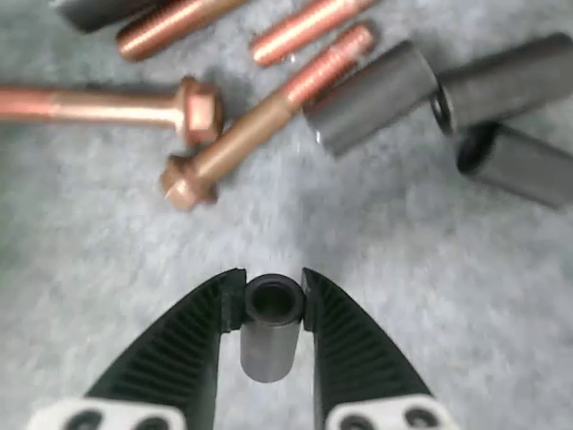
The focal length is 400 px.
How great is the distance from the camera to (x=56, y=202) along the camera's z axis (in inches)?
5.55

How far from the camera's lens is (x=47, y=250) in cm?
15.0

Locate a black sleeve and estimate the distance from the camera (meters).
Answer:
(270, 326), 0.115 meters

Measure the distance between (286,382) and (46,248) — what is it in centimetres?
11.3

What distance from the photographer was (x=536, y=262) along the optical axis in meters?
0.15

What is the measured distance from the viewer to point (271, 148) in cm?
13.1

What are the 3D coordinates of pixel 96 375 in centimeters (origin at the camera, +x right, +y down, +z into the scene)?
(-8.8, 7.1, 17.9)

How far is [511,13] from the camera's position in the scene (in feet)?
0.37

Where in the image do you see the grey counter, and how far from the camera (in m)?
(108, 233), 0.146 m

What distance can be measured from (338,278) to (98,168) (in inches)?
3.67

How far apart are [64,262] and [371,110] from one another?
0.406ft

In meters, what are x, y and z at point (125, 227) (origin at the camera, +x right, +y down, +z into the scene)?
(-0.061, 0.004, 0.145)

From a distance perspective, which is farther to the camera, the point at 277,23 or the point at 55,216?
the point at 55,216

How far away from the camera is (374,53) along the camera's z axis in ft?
0.39

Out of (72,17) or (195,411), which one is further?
(72,17)

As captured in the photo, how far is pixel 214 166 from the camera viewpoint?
12.1cm

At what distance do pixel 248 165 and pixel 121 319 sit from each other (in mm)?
86

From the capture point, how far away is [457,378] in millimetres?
178

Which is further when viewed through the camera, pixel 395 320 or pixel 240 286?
pixel 395 320
